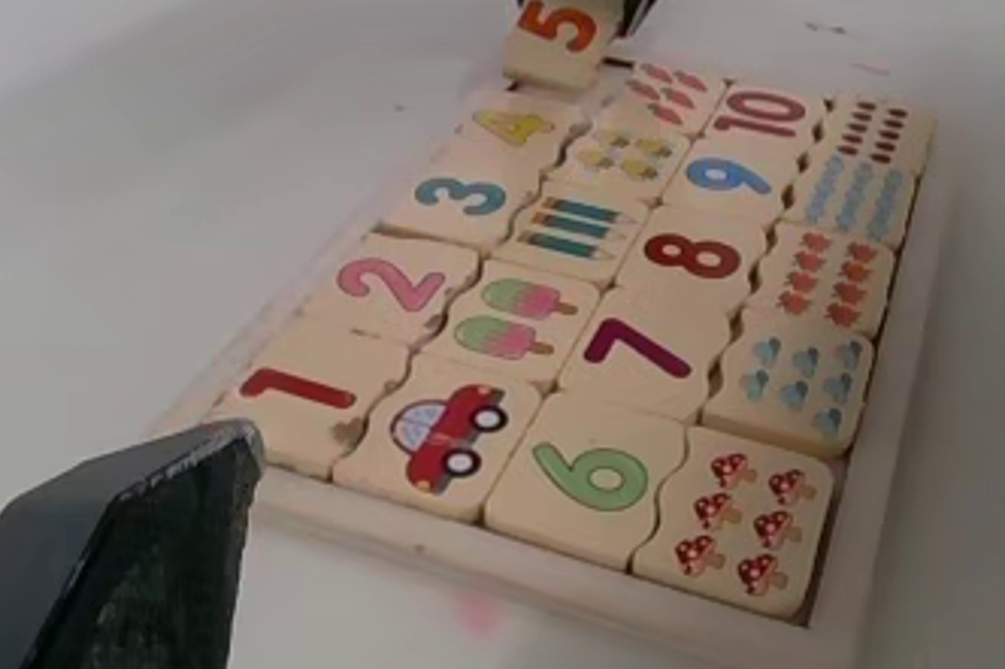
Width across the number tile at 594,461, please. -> 2.5 cm.
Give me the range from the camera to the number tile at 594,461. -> 21.1 cm.
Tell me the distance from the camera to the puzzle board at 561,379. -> 22.7 cm.
